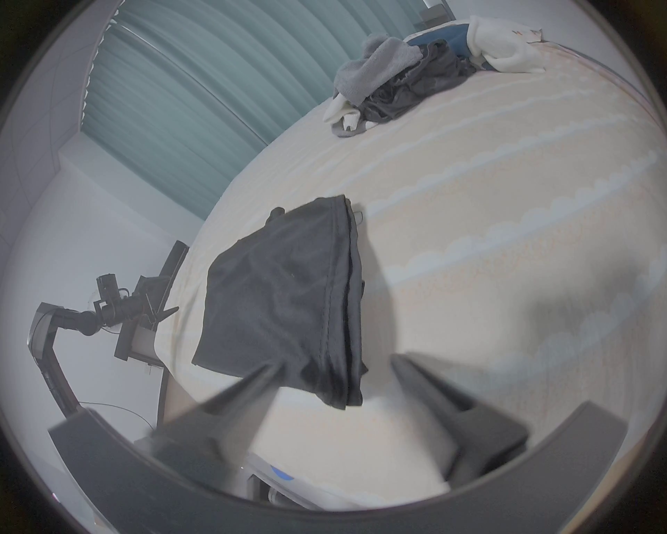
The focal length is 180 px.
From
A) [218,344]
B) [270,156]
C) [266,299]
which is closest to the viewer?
[266,299]

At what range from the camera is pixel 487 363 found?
6.8cm

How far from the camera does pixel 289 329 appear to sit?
153 millimetres

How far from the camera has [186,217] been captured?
2.054m

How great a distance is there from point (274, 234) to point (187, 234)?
8.805 ft

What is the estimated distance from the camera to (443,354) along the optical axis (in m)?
0.084

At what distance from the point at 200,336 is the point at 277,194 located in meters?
0.326

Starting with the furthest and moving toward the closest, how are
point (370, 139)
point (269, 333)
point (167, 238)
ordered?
point (167, 238) > point (370, 139) > point (269, 333)

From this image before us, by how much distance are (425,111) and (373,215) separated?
211mm

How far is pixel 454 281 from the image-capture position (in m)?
0.098

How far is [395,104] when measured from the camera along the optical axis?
0.216 meters

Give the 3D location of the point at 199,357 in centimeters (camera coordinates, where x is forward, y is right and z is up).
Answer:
(22.6, -21.1, -14.2)

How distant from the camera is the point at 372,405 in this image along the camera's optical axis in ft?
0.299

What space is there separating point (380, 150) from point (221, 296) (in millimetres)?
314

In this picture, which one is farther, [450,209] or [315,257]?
[315,257]

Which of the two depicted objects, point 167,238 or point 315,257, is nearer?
point 315,257

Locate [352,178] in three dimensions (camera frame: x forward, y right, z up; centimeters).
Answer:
(21.5, 2.5, 11.3)

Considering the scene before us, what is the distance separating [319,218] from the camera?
0.631 feet

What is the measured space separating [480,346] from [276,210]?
0.937 ft

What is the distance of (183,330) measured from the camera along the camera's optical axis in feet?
1.245

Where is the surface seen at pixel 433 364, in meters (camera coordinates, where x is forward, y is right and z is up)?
(0.085, 0.055, -0.054)

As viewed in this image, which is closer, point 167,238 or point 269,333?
point 269,333

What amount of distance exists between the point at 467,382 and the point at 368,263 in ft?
0.345
